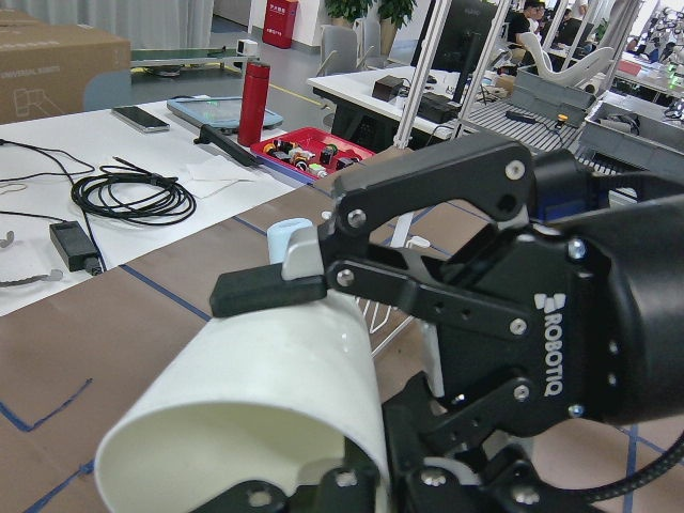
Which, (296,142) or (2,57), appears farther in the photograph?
(2,57)

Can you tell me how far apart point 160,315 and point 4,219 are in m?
0.433

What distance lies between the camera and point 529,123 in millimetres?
2094

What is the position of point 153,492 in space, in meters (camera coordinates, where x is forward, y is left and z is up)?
(0.158, 0.061, -0.075)

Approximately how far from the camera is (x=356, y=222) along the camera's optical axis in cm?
14.8

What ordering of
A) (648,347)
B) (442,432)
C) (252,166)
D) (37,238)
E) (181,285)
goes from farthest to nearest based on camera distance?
(252,166), (37,238), (181,285), (442,432), (648,347)

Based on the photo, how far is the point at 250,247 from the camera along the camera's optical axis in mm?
837

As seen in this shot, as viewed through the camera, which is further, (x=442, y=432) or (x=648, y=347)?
(x=442, y=432)

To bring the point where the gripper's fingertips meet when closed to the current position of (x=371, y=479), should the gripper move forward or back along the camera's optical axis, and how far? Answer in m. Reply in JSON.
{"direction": "back", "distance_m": 0.044}

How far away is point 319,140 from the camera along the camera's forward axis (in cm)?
150.9

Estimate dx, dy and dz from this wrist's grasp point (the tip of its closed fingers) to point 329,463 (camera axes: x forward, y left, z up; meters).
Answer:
(0.024, 0.018, -0.019)

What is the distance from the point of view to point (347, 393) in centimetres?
13.5

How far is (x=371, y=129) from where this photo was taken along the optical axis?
210.1cm

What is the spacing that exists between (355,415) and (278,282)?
0.050 metres

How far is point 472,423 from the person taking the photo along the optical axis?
6.75 inches

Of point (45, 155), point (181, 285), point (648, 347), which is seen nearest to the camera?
point (648, 347)

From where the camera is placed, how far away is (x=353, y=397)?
0.135 m

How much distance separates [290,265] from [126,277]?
0.613 metres

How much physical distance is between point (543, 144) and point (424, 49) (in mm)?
805

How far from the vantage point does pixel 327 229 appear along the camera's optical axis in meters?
0.157

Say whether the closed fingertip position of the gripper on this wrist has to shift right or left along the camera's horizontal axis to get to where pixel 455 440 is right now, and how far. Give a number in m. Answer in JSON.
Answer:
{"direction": "right", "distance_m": 0.026}

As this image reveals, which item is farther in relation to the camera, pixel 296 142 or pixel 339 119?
pixel 339 119

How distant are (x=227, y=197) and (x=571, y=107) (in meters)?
1.718

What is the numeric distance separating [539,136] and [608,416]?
1990mm

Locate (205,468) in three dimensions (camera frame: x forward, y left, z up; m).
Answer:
(0.172, 0.048, -0.073)

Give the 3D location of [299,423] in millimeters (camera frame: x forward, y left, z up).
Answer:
(187, 17, -62)

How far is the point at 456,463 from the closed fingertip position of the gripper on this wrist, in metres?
0.032
